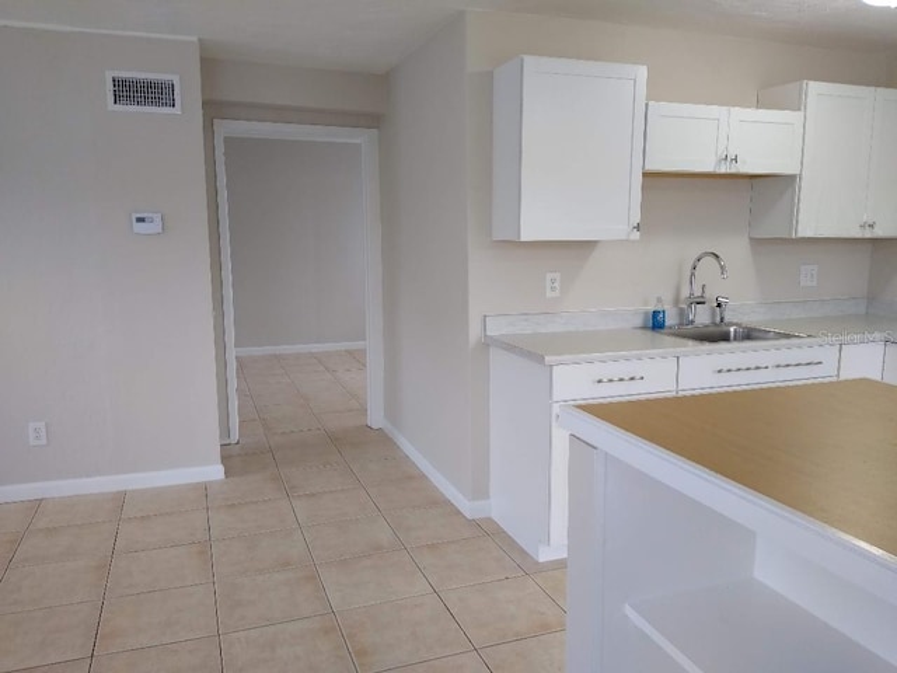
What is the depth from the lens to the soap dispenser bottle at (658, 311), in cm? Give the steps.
Opposite edges: (659, 296), (658, 330)
Actual size across the view ≈ 16.5 cm
Apparent size = √((659 - 658)² + (330 - 296)²) = 34 px
Focal length ≈ 690 px
Distance from the camera = focal length × actual size / apparent size = 690 × 16.5 / 34 = 334.9 cm
